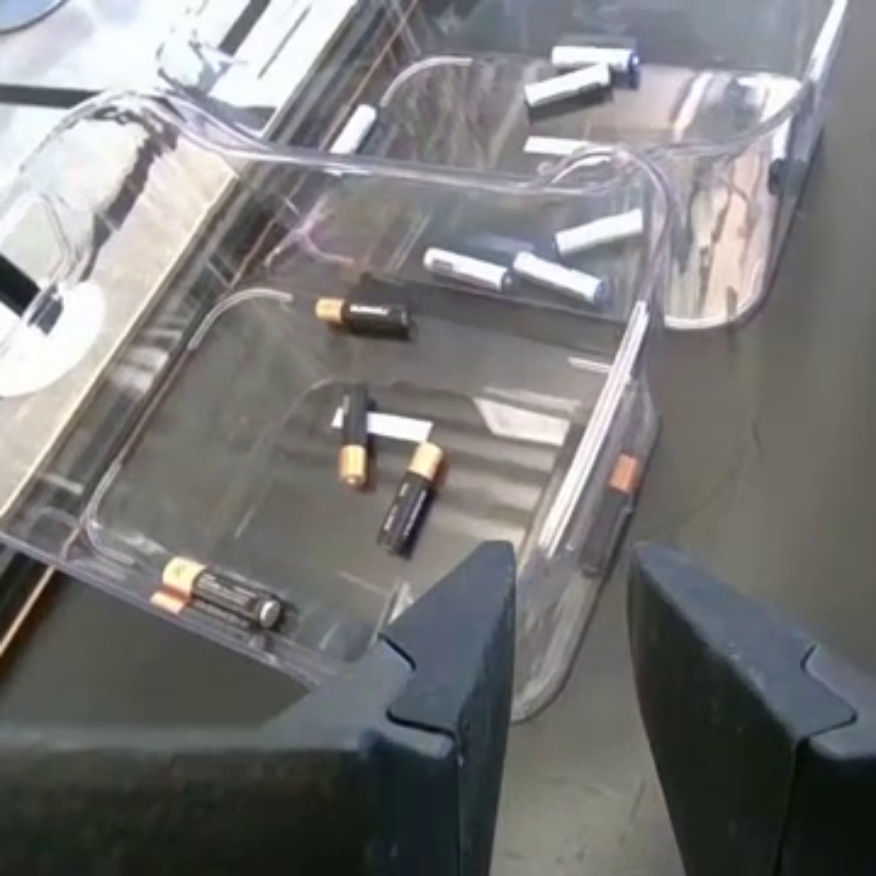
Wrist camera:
fingertip closer (the black-and-copper battery near 414,490 or the white battery near 573,244) ... The black-and-copper battery.
remaining stroke from the fingertips to the copper-topped black battery near 383,319 ... 0.248 meters.
the copper-topped black battery near 383,319 side relative to gripper (left/right) ... Left.
